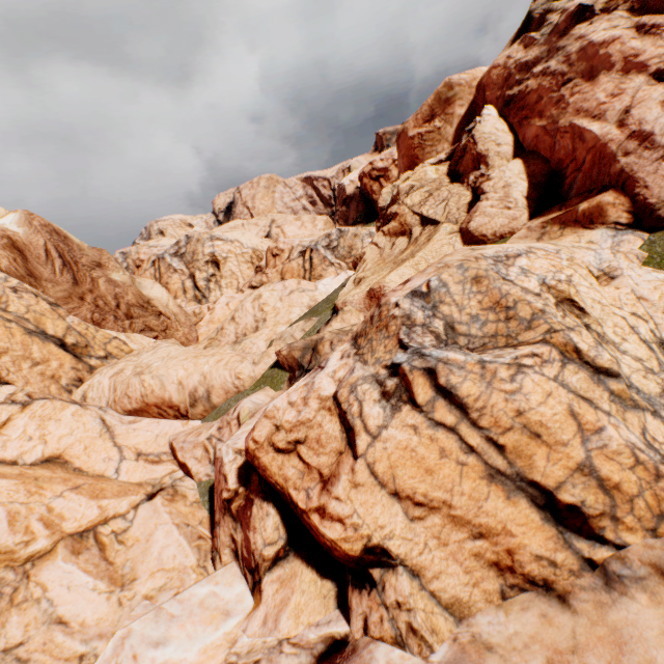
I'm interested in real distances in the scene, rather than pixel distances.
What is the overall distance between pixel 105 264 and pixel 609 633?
27.6 meters

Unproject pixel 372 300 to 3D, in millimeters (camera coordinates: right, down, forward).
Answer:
(1148, -886, 9297)

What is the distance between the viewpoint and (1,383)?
386 inches

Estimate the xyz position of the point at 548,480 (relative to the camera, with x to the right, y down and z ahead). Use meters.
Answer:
(2.53, 1.74, 3.88)

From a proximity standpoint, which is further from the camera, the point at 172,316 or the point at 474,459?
the point at 172,316

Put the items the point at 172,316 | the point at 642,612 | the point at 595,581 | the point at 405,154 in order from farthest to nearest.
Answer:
the point at 172,316
the point at 405,154
the point at 595,581
the point at 642,612

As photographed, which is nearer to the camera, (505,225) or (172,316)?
(505,225)

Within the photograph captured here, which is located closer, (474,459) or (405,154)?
(474,459)

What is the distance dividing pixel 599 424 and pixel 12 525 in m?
10.1

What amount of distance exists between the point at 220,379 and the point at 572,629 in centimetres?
913

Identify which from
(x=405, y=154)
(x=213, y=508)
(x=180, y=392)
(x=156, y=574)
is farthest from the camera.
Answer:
(x=405, y=154)

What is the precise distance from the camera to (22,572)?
598cm

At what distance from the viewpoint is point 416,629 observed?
369 cm

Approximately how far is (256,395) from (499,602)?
6.57 m

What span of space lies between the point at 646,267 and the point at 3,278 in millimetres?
20086

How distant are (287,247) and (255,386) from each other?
25.8 meters

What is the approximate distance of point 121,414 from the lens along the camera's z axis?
420 inches

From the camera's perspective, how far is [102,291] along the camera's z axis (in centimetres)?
1972

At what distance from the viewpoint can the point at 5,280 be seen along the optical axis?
1323 centimetres

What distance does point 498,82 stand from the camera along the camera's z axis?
10.7 meters

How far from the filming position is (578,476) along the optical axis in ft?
12.5

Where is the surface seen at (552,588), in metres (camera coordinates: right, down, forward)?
(2.54, 2.96, 3.83)

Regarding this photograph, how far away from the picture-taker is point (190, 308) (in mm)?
37062
